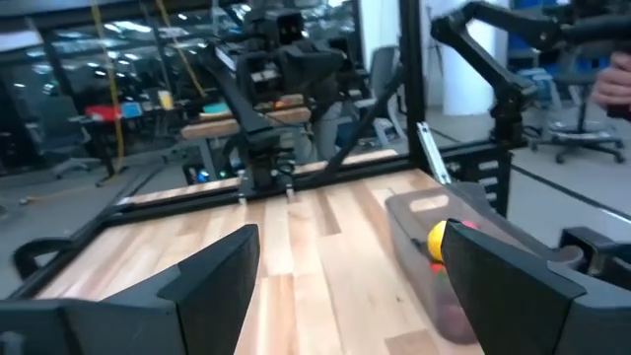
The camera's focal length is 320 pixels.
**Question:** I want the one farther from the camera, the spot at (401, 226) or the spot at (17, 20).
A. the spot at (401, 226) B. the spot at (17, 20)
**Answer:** B

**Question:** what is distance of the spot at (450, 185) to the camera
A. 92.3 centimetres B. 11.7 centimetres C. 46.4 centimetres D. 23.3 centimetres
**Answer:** C

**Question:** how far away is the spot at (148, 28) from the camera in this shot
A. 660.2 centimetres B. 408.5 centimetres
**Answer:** B

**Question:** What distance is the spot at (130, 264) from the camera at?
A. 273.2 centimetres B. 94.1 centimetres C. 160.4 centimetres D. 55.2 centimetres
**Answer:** D

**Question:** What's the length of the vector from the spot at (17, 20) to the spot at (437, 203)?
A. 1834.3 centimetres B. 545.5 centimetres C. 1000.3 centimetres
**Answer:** B

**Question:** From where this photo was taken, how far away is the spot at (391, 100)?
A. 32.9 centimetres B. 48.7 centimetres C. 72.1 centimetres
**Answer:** C

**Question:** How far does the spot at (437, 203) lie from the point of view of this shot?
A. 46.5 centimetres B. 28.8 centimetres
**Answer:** A

